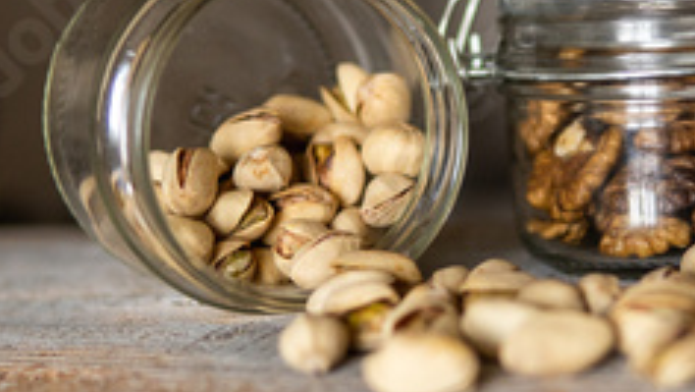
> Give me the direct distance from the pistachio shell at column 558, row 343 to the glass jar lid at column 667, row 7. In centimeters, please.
9.6cm.
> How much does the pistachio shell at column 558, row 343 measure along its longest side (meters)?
0.021m.
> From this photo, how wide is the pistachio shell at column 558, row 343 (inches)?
0.5in.
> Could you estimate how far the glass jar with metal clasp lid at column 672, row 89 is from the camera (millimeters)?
458mm.
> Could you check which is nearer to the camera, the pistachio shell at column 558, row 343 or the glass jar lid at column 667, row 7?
The pistachio shell.
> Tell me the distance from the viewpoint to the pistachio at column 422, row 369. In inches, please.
15.1in.
